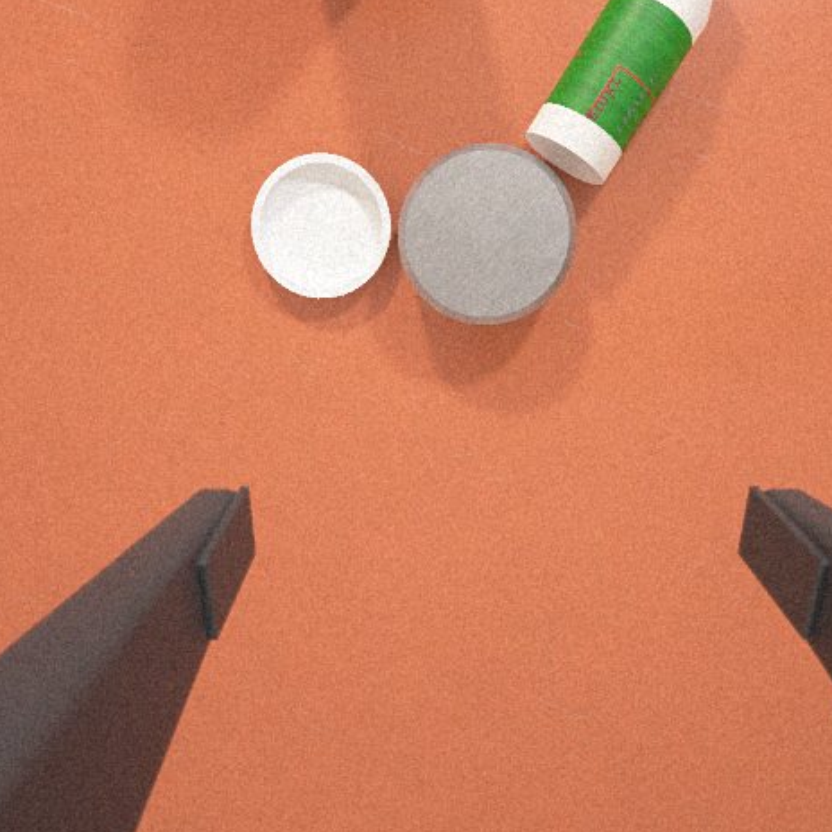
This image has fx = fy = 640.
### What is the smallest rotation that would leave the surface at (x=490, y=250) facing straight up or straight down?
0 degrees

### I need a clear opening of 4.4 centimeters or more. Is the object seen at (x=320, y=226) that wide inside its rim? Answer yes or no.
yes

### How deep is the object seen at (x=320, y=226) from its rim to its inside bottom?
0.9 centimeters

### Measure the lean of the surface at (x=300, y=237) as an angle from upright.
90 degrees

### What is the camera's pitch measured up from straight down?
13 degrees

